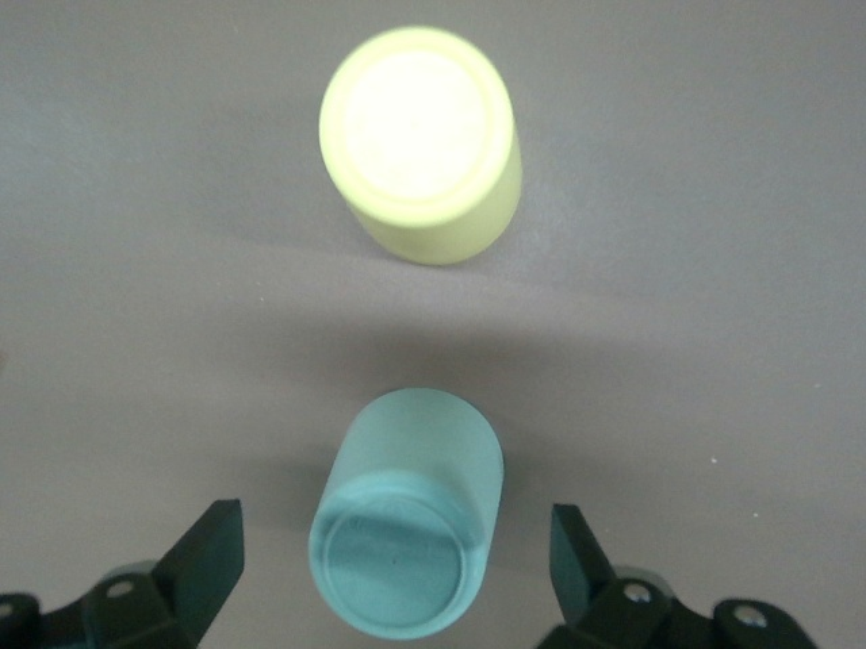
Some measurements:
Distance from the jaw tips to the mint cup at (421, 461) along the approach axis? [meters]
About 0.008 meters, forward only.

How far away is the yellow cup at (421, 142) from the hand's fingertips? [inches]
4.5 inches, roughly.

